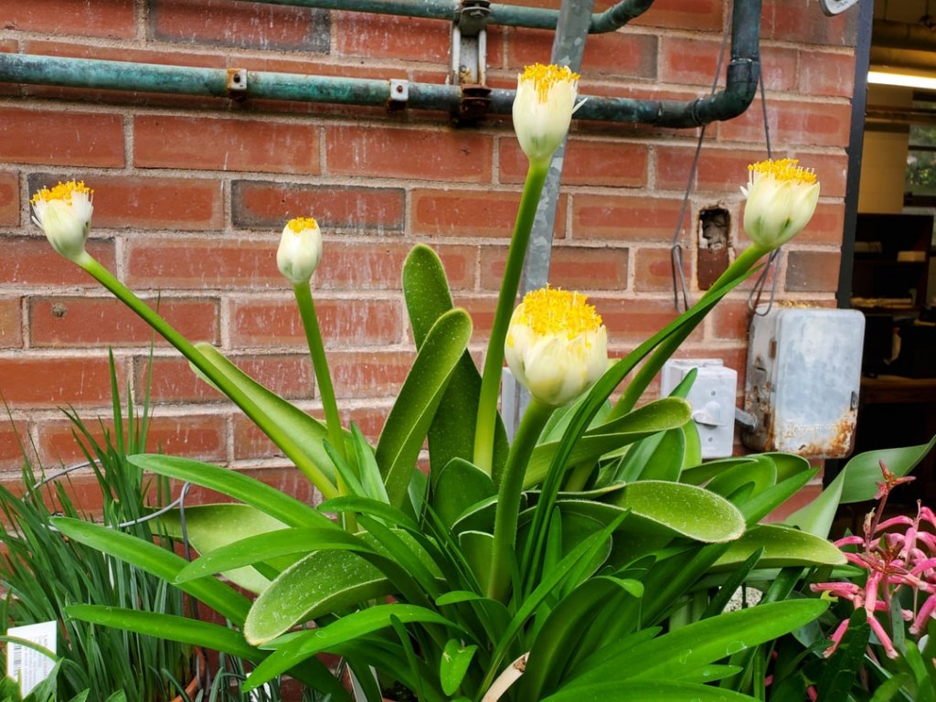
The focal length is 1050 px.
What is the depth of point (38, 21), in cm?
108.0
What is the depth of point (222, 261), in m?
1.148
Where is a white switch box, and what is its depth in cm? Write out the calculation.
Position in the image: (707, 400)
Opposite edges: (689, 358), (730, 455)
Size in pixels = sqrt((730 - 689)^2 + (455 - 358)^2) = 105 px
Actual size ≈ 12.3 cm
Depth = focal length * actual size / size in pixels = 1050 * 12.3 / 105 = 123.0 cm
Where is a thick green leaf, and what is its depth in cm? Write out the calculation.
Position in the image: (701, 642)
Opposite edges: (567, 687), (826, 605)
Size in pixels = sqrt((826 - 567)^2 + (687 - 605)^2) = 272 px
Actual size ≈ 18.3 cm
Depth = focal length * actual size / size in pixels = 1050 * 18.3 / 272 = 70.6 cm
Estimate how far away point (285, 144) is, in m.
1.151
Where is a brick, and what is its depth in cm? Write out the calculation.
Position in the image: (151, 201)
Opposite edges: (29, 190), (220, 208)
Size in pixels = sqrt((220 - 29)^2 + (208 - 190)^2) = 192 px
Actual size ≈ 20.7 cm
Depth = focal length * actual size / size in pixels = 1050 * 20.7 / 192 = 113.2 cm
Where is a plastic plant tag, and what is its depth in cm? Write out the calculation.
Position in the image: (31, 657)
Opposite edges: (21, 694), (40, 622)
Size in pixels = sqrt((40 - 21)^2 + (694 - 622)^2) = 74 px
Actual size ≈ 5.7 cm
Depth = focal length * actual size / size in pixels = 1050 * 5.7 / 74 = 80.9 cm
